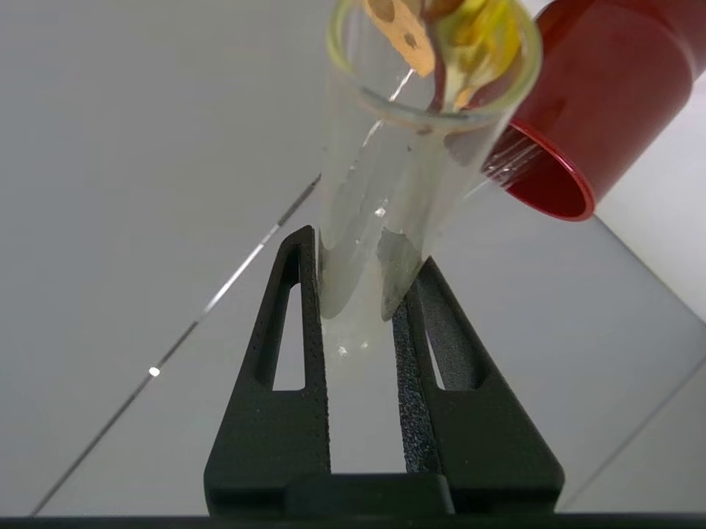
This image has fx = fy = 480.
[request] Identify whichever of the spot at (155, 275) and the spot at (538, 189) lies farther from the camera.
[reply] the spot at (155, 275)
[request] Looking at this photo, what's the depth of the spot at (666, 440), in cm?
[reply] 52 cm
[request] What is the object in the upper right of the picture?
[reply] A red cup.
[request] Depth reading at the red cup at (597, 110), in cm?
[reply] 20 cm
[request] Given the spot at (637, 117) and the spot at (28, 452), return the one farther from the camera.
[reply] the spot at (28, 452)
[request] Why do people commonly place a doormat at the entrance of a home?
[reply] A doormat allows people to wipe dirt and moisture from their shoes before they enter.
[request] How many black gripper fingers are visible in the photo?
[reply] There are two black gripper fingers visible.
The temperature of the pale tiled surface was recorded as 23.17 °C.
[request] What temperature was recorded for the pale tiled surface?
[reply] The recorded temperature of the pale tiled surface was 23.17 °C.
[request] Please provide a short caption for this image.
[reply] A black gripper holds a clear cylindrical container near a red vessel above a tiled surface.
